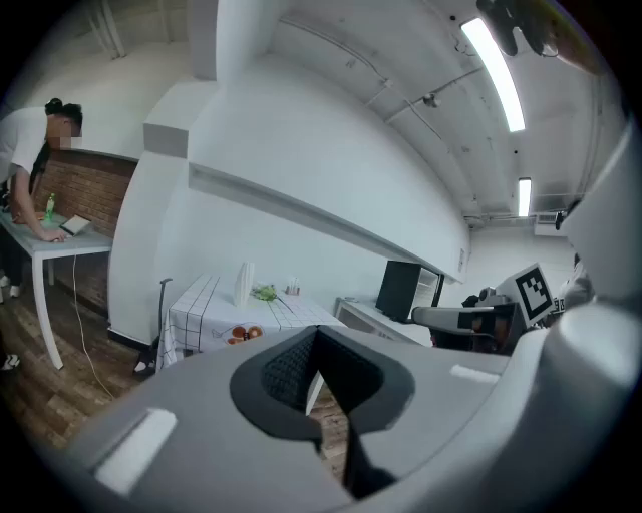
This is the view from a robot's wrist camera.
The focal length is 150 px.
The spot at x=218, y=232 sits 1033 mm from the camera.
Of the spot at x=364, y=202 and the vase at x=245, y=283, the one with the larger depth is the spot at x=364, y=202.
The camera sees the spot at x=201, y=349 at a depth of 421 mm.
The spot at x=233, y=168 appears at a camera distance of 909 mm.
